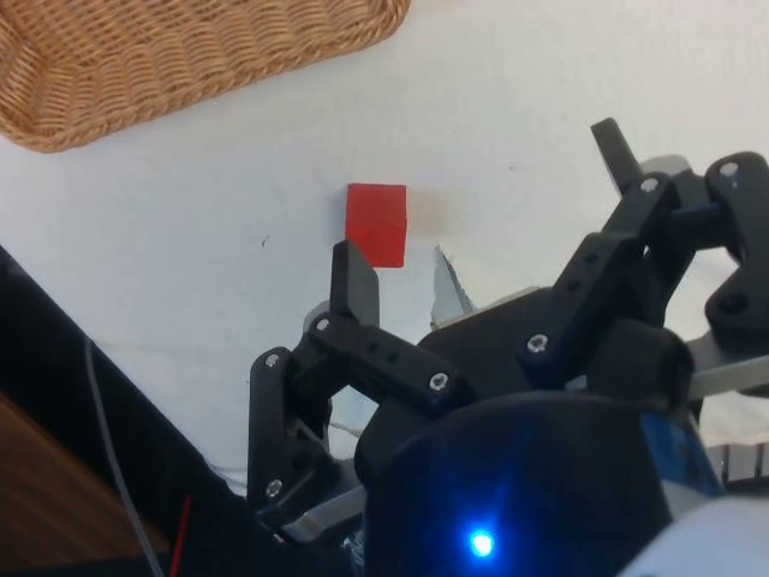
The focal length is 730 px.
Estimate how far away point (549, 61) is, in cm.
52.6
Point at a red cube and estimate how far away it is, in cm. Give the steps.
Position in the image: (375, 225)
Edge pixels: (376, 184), (376, 266)
Size in pixels = 266 - 184 = 82 px
Real size ≈ 6.7 cm
Depth = focal length · real size / size in pixels = 730 · 6.7 / 82 = 59.6 cm
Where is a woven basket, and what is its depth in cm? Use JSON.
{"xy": [91, 69], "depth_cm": 51.6}
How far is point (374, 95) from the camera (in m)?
0.547
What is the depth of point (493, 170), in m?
0.596
